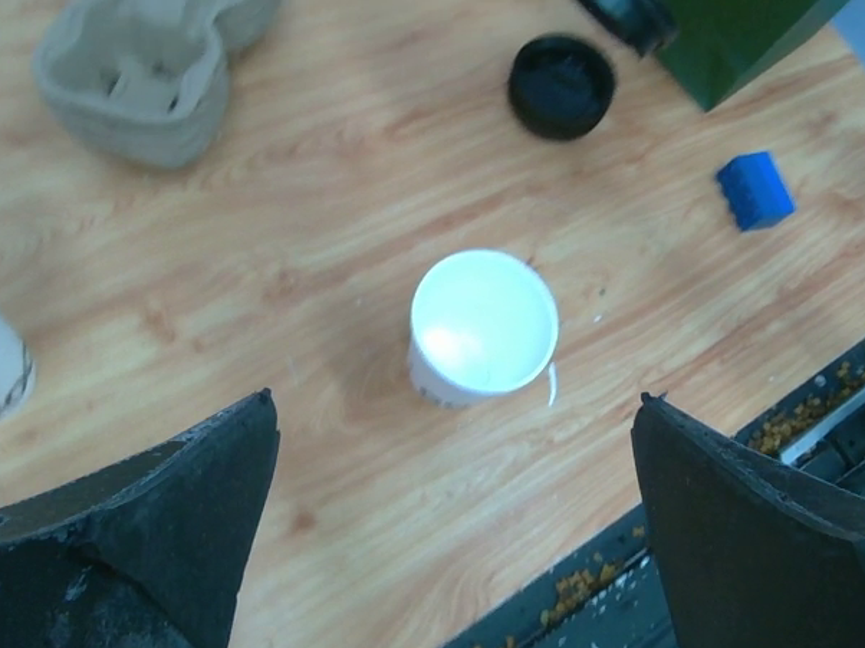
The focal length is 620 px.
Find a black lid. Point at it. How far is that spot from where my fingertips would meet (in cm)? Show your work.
Where the fingertips would meet: pixel (455, 406), depth ≈ 14.9 cm
Black lid: pixel (562, 76), depth ≈ 54.4 cm
Forward = object depth - fingertip depth = 54.4 - 14.9 = 39.5 cm
Right of the fingertips ≈ 9.1 cm
Down from the fingertips ≈ -24.3 cm
Distance = √(forward² + right² + down²) = √(39.5² + 9.1² + (-24.3)²) = 47.3 cm
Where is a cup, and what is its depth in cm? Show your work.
Position in the image: (486, 319)
Edges: (483, 250), (483, 398)
Size in pixels = 398 - 250 = 148 px
Actual size ≈ 9.1 cm
Depth = focal length × actual size / size in pixels = 620 × 9.1 / 148 = 38.1 cm
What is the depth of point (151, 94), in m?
0.44
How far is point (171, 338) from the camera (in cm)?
42.9
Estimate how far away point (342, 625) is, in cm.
39.6
